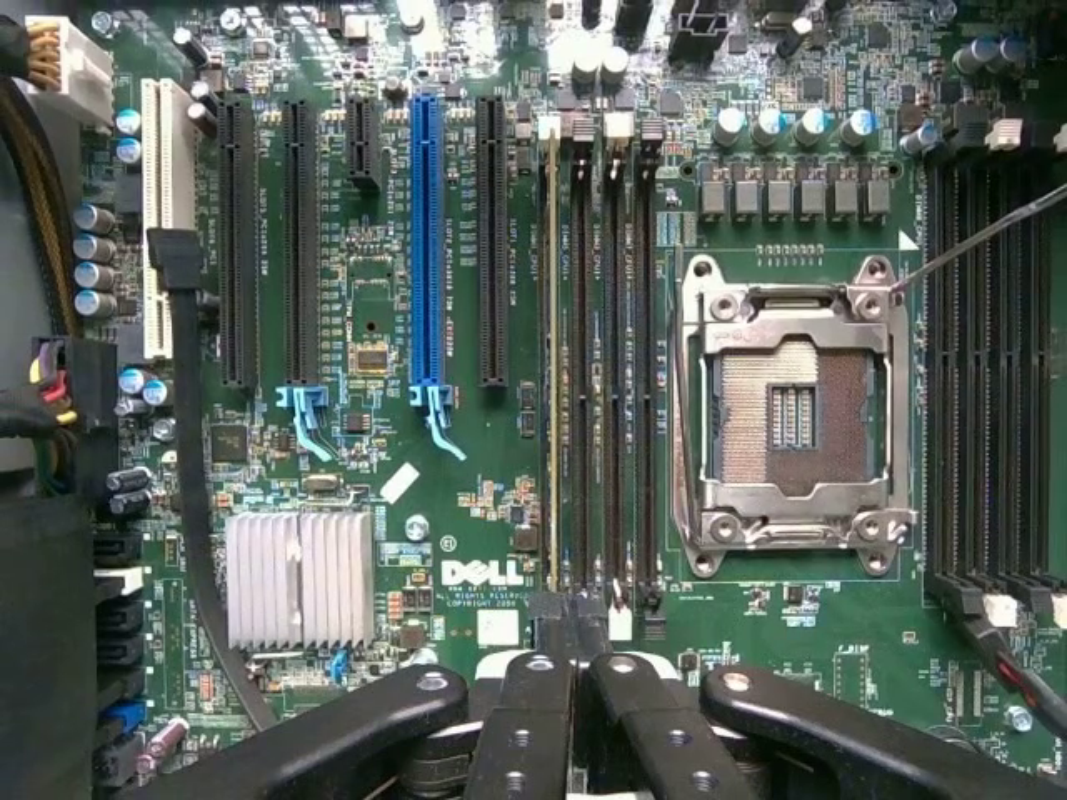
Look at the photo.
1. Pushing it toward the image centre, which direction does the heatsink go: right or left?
right
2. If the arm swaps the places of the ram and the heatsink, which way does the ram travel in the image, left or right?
left
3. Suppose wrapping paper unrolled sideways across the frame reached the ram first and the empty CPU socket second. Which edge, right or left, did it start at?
left
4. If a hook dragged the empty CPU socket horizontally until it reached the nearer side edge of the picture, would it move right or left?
right
